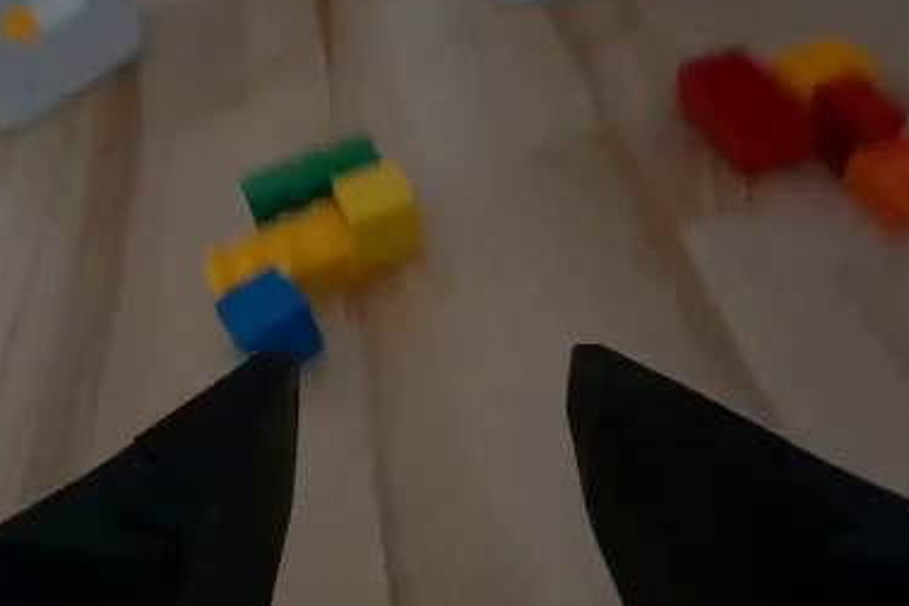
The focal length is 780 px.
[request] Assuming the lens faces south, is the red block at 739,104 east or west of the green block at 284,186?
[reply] west
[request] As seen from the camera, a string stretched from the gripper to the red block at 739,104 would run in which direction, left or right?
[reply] right
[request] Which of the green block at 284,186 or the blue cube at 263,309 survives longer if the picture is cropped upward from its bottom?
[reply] the green block
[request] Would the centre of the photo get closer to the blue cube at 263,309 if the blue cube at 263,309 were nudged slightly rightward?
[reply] yes
